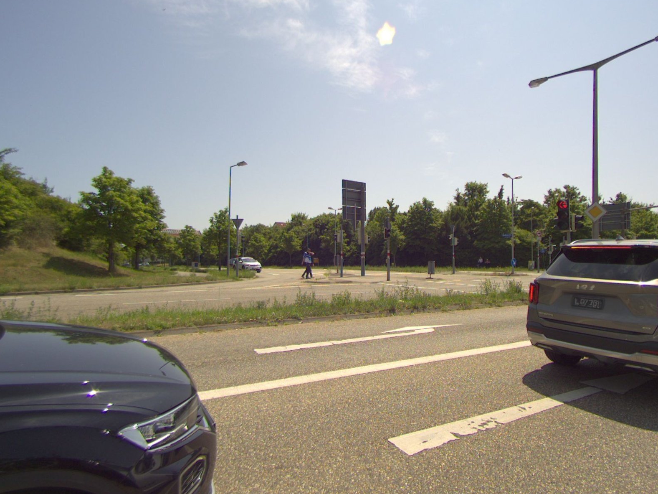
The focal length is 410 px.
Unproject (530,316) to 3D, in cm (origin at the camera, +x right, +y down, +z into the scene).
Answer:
(258, 85, 522)

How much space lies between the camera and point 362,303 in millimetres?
10253

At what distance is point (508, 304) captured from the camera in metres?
11.6

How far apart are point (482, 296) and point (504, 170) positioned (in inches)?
875

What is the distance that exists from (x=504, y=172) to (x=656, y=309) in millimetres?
30106

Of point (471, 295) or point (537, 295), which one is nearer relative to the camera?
point (537, 295)

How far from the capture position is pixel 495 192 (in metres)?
67.1

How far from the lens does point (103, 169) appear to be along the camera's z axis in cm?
2931

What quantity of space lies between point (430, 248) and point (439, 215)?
5.23 metres

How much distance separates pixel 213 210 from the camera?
141ft

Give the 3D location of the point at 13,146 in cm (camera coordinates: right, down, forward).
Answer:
(-2534, -773, 3366)

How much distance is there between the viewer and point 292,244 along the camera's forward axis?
74267mm

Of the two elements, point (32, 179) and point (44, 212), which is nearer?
point (44, 212)

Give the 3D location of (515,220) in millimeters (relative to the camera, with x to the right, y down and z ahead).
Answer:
(28572, -3807, 62445)

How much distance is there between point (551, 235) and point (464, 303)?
176 feet

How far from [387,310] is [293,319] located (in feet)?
8.31

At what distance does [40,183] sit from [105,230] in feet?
58.4

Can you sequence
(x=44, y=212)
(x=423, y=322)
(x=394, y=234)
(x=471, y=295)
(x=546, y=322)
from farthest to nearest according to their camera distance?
(x=394, y=234) → (x=44, y=212) → (x=471, y=295) → (x=423, y=322) → (x=546, y=322)

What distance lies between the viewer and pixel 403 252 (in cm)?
6422

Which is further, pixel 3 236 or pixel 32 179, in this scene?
pixel 32 179

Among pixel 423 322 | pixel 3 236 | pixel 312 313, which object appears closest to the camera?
pixel 423 322

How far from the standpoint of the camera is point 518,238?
184 ft

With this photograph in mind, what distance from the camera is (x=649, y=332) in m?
3.99
